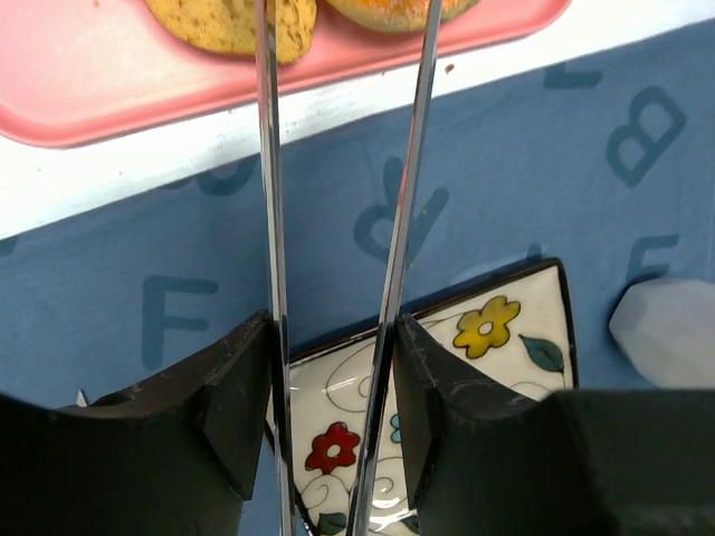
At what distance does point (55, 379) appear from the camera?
23.5 centimetres

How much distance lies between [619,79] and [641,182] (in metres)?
0.073

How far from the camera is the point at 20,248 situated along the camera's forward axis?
0.690 ft

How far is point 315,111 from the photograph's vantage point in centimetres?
22.8

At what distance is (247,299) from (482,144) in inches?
6.40

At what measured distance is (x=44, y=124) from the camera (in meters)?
0.197

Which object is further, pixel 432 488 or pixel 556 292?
pixel 556 292

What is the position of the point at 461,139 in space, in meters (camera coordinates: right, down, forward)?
(0.065, -0.076, 0.250)

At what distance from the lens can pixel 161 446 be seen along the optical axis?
2.42 inches

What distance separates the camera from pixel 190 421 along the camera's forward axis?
0.073 m

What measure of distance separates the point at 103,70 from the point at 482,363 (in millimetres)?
273

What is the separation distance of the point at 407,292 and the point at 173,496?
217 mm

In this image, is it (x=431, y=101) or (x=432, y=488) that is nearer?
(x=432, y=488)

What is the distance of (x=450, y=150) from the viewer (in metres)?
0.251

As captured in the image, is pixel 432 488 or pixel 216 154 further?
pixel 216 154

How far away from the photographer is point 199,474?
77 mm

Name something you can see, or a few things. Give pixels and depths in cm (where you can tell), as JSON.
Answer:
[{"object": "bagel", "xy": [397, 9]}, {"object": "wedge", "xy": [230, 22], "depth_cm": 18.3}]

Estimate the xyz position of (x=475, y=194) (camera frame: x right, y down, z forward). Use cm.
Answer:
(7.6, -4.7, 26.5)
